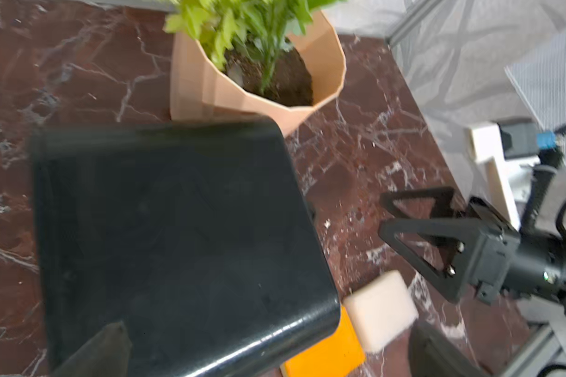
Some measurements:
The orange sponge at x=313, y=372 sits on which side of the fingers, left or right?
right

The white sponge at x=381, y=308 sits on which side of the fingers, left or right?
right

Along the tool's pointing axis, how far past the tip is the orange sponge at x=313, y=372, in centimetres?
16.7 centimetres

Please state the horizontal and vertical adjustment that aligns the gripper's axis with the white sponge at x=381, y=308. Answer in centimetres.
right: 16.7 centimetres / down: 29.5 centimetres

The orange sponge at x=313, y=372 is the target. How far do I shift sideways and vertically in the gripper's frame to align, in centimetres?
right: 5.7 centimetres / down: 29.6 centimetres

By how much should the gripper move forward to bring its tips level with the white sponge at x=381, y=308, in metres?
0.252 metres

